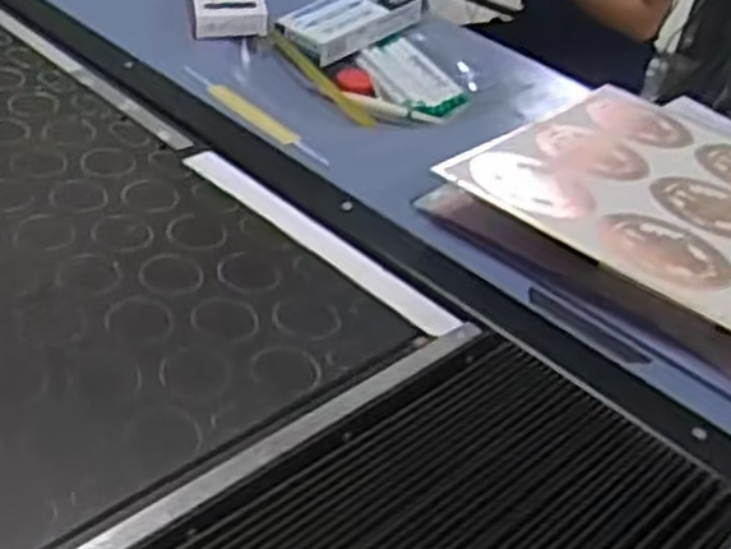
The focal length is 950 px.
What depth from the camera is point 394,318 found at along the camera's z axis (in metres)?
0.609

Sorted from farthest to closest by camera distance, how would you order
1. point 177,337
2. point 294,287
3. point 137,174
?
point 137,174 → point 294,287 → point 177,337

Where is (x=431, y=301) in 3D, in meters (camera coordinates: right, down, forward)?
(0.040, 0.017, 0.626)

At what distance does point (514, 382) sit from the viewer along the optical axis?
1.901ft

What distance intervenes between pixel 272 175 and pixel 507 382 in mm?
255

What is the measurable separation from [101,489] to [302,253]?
24.0cm

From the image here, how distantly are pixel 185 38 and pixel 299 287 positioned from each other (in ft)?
1.339

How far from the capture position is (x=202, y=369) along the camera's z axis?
0.540 metres

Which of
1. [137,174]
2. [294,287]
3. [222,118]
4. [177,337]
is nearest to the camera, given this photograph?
[177,337]

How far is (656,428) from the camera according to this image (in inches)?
22.77

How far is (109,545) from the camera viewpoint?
1.422 ft

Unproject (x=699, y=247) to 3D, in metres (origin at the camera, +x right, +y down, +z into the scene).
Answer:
(0.223, -0.019, 0.684)

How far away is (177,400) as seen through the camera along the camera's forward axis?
1.696 ft

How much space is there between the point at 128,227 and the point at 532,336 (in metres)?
0.278

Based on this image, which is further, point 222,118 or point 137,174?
point 222,118

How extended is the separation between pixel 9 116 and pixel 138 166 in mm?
124

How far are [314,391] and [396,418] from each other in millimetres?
48

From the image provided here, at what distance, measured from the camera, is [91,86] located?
30.88 inches

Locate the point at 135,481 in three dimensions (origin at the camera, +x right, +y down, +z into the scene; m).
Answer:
(-0.116, 0.104, 0.465)

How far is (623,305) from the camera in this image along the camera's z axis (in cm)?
64.2

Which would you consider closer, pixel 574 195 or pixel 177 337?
pixel 177 337

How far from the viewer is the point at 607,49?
1.854 meters

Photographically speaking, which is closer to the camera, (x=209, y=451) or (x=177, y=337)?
(x=209, y=451)
